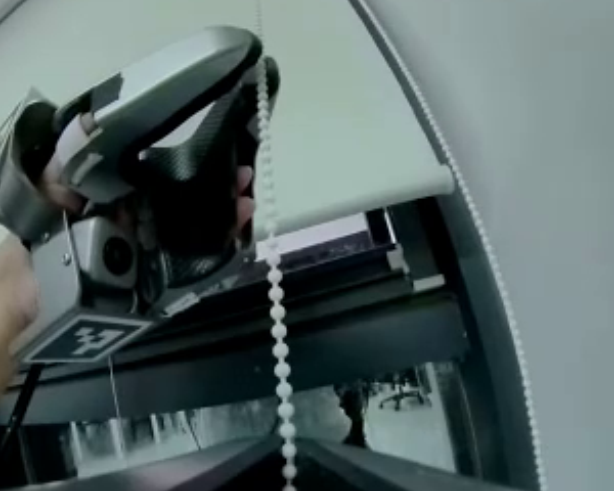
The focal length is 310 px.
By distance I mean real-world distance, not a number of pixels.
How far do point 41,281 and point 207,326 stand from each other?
0.239 meters

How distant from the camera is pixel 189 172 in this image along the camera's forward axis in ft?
0.517

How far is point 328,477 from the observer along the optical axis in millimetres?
74

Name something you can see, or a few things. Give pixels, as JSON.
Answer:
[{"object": "window", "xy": [132, 434]}]

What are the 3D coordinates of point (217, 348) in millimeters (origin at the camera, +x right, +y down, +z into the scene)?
(-103, 118, 332)

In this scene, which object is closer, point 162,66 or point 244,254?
point 162,66

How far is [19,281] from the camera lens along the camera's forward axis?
0.421 ft

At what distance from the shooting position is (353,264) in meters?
0.332

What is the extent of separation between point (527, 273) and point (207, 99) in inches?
9.61

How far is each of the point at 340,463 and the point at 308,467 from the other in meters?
0.013

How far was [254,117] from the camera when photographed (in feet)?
0.522

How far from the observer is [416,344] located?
0.977 ft

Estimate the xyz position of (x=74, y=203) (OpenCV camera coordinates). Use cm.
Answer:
(-11.6, -2.4, 13.3)

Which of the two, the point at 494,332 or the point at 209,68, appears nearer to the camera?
the point at 209,68

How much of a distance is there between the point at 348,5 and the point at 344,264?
0.381m

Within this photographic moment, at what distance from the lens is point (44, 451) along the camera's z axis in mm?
433

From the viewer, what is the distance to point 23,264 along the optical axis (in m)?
0.129

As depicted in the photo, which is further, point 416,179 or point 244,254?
point 416,179
